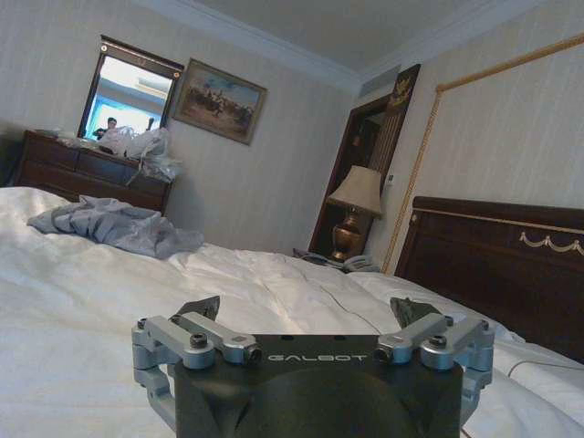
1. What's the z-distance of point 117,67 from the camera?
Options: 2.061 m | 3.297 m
3.297 m
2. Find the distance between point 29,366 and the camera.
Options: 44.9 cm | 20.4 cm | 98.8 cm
44.9 cm
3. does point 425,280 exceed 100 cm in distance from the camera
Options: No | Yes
Yes
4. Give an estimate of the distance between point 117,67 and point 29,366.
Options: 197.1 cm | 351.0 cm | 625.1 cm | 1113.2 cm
351.0 cm
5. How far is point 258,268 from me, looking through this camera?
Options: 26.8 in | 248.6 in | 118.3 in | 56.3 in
56.3 in
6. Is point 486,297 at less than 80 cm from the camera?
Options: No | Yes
No
